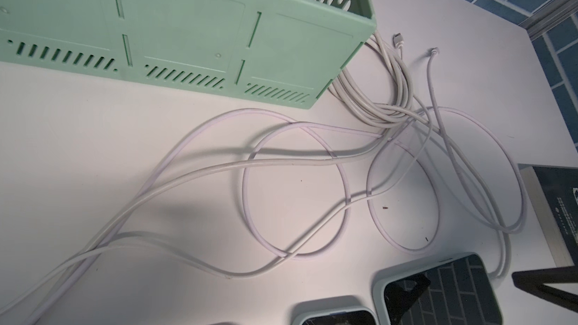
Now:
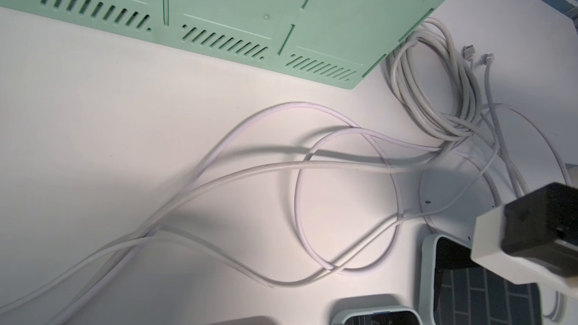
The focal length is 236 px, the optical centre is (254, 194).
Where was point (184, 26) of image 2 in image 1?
[146, 66]
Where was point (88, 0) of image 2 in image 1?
[58, 50]
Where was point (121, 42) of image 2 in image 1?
[90, 81]
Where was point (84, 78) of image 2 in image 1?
[56, 116]
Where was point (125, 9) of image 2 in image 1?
[92, 55]
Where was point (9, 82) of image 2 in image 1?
out of view
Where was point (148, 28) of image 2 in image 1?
[114, 69]
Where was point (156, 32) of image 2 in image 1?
[122, 71]
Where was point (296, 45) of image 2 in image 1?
[250, 76]
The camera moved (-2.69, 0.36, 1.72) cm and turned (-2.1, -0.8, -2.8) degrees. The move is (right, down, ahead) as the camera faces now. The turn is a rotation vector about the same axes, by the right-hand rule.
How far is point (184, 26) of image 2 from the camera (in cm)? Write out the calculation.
Same point in image 1: (146, 66)
Lens distortion: small, but non-square pixels can throw off triangulation
Depth ≈ 15.4 cm
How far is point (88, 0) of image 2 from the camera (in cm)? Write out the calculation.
Same point in image 1: (58, 50)
Lens distortion: small, but non-square pixels can throw off triangulation
Depth ≈ 13.8 cm
